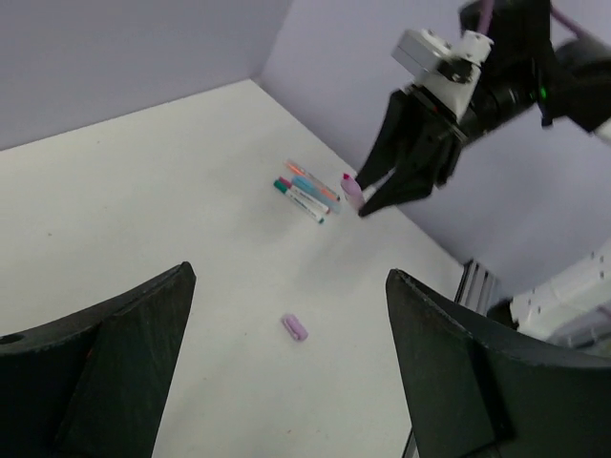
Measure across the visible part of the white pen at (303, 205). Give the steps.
Physical size: about 12.1 cm
Edge pixels: (274, 183), (323, 220)
Size in the image = sqrt((323 - 274)^2 + (220 - 183)^2) = 61 px
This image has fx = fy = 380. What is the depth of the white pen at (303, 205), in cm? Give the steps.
Depth = focal length * physical size / size in the image = 380 * 12.1 / 61 = 75.4 cm
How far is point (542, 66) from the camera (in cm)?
33.6
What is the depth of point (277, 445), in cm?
45.8
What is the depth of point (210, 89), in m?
0.818
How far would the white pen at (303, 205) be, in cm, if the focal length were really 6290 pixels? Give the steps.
Depth = focal length * physical size / size in the image = 6290 * 12.1 / 61 = 1247.7 cm
